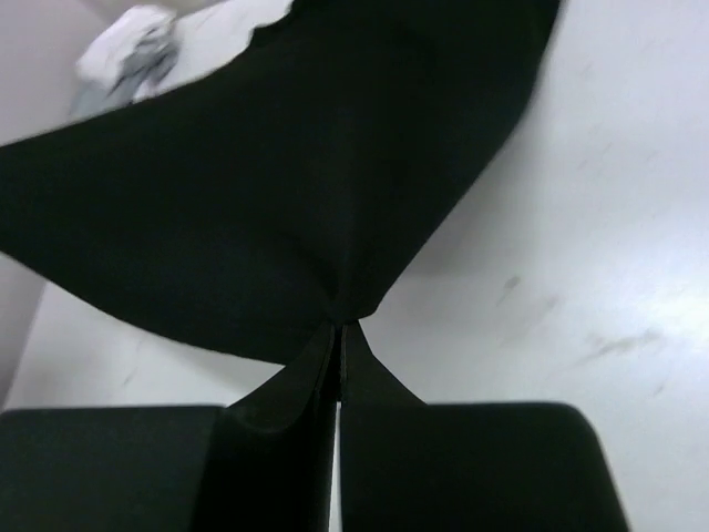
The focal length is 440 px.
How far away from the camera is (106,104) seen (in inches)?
27.66

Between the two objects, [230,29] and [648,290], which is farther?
[230,29]

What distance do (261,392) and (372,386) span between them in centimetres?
2.2

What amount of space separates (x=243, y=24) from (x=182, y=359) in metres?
0.48

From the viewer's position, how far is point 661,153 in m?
0.31

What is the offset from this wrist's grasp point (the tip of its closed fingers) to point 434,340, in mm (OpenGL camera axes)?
(69, -39, -210)

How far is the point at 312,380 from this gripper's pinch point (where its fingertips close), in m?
0.06

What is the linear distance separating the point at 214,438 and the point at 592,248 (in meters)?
0.34

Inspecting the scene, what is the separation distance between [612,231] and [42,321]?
776 mm

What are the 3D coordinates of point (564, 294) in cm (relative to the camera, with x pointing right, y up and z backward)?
(15.4, -1.8, -32.1)

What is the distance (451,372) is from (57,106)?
832 millimetres

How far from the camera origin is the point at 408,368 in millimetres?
363

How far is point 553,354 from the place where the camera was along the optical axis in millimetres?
313

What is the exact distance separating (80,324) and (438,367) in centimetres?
53.6

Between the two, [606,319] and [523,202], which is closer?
[606,319]

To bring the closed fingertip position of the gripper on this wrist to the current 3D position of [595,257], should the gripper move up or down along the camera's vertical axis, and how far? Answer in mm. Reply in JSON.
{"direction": "up", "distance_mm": 28}

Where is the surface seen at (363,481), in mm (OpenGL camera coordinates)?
(1, -15, -30)

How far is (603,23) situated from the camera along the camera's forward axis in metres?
0.36

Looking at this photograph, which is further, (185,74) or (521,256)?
(185,74)

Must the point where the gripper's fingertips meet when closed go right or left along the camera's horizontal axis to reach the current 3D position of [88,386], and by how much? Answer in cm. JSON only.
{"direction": "left", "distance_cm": 35.0}

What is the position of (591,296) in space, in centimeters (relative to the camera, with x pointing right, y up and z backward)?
(16.9, -1.9, -31.2)

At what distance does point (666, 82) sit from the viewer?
32.7 centimetres

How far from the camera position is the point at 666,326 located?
285 millimetres

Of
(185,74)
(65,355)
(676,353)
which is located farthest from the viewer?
(185,74)

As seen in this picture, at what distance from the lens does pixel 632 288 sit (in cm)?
30.0

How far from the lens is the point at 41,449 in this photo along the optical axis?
32 millimetres

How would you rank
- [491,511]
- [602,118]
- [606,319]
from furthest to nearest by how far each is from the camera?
[602,118], [606,319], [491,511]
